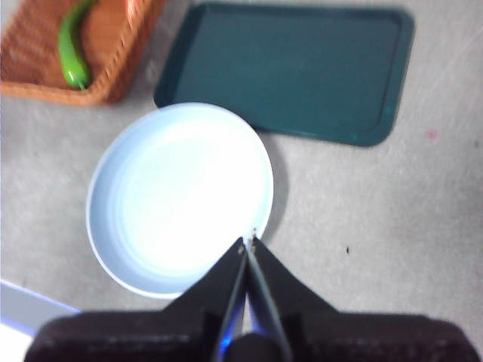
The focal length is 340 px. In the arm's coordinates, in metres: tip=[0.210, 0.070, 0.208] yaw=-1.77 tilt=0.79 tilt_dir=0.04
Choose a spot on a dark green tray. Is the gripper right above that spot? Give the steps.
Dark green tray: at (290, 68)
Where the gripper would land: (298, 296)
Error right in the image ≈ 0.004 m
Error up in the image ≈ 0.236 m
Image right, in the arm's axes = (cos(yaw), sin(yaw)) = (cos(-1.77), sin(-1.77)) = (-0.198, -0.980)
Image up, in the arm's axes = (-sin(yaw), cos(yaw)) = (0.980, -0.198)
Move = error right · image right + error up · image up = 0.004 · (-0.198, -0.980) + 0.236 · (0.980, -0.198) = (0.230, -0.051) m
Target = tip + move = (0.210, 0.070) + (0.230, -0.051) = (0.440, 0.019) m
Length of the move = √(0.230² + (-0.051)²) = 0.236 m
Lined up (within 0.02 m)? 0.236 ≥ 0.02, so no
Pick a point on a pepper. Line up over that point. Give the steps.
Pepper: at (71, 45)
Where the gripper would land: (298, 296)
Error right in the image ≈ -0.266 m
Error up in the image ≈ 0.298 m
Image right, in the arm's axes = (cos(yaw), sin(yaw)) = (cos(-1.77), sin(-1.77)) = (-0.198, -0.980)
Image up, in the arm's axes = (-sin(yaw), cos(yaw)) = (0.980, -0.198)
Move = error right · image right + error up · image up = -0.266 · (-0.198, -0.980) + 0.298 · (0.980, -0.198) = (0.345, 0.202) m
Target = tip + move = (0.210, 0.070) + (0.345, 0.202) = (0.555, 0.272) m
Length of the move = √(0.345² + 0.202²) = 0.400 m
Already lined up (within 0.02 m)? 0.400 ≥ 0.02, so no
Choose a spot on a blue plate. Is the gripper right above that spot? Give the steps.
Blue plate: at (102, 188)
Where the gripper would land: (298, 296)
Error right in the image ≈ -0.207 m
Error up in the image ≈ 0.112 m
Image right, in the arm's axes = (cos(yaw), sin(yaw)) = (cos(-1.77), sin(-1.77)) = (-0.198, -0.980)
Image up, in the arm's axes = (-sin(yaw), cos(yaw)) = (0.980, -0.198)
Move = error right · image right + error up · image up = -0.207 · (-0.198, -0.980) + 0.112 · (0.980, -0.198) = (0.151, 0.181) m
Target = tip + move = (0.210, 0.070) + (0.151, 0.181) = (0.361, 0.251) m
Length of the move = √(0.151² + 0.181²) = 0.236 m
Lined up (within 0.02 m)? 0.236 ≥ 0.02, so no
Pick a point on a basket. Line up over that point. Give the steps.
Basket: at (112, 79)
Where the gripper would land: (298, 296)
Error right in the image ≈ -0.184 m
Error up in the image ≈ 0.220 m
Image right, in the arm's axes = (cos(yaw), sin(yaw)) = (cos(-1.77), sin(-1.77)) = (-0.198, -0.980)
Image up, in the arm's axes = (-sin(yaw), cos(yaw)) = (0.980, -0.198)
Move = error right · image right + error up · image up = -0.184 · (-0.198, -0.980) + 0.220 · (0.980, -0.198) = (0.252, 0.137) m
Target = tip + move = (0.210, 0.070) + (0.252, 0.137) = (0.462, 0.207) m
Length of the move = √(0.252² + 0.137²) = 0.287 m
Already lined up (within 0.02 m)? 0.287 ≥ 0.02, so no
